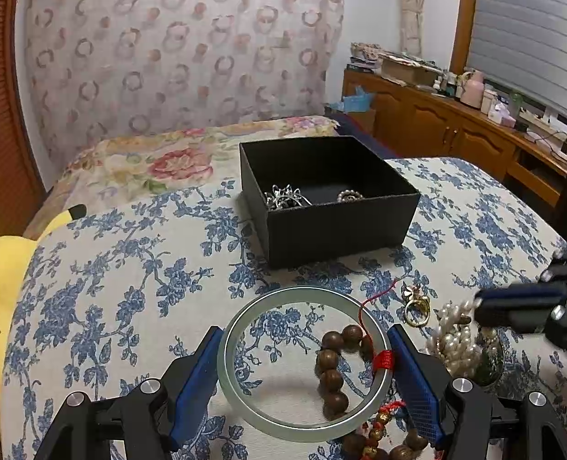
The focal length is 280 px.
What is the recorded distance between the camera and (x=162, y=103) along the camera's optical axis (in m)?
1.709

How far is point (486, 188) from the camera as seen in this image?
1.171ft

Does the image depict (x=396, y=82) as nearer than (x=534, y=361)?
No

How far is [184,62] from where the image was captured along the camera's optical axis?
5.242 ft

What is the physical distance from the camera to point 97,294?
193mm

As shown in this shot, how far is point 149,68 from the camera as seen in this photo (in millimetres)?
1515

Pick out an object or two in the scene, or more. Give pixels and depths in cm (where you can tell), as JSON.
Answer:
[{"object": "jade bangle", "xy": [305, 360]}, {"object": "desk", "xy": [125, 294], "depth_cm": 19.5}]

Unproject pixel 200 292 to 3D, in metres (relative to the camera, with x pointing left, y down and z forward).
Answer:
(0.063, 0.046, 0.200)

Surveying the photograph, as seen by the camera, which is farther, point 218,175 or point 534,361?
point 218,175

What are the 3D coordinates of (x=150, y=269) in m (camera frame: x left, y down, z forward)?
(0.112, 0.031, 0.217)

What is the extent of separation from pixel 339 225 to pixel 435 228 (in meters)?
0.134

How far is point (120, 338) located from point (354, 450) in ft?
0.548

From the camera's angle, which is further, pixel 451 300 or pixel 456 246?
pixel 456 246

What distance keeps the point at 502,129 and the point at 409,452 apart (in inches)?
58.14

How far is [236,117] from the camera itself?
200.2 centimetres

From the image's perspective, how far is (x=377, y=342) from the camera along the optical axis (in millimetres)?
105

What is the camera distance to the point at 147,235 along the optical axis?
0.251 meters

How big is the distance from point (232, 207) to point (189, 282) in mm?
101
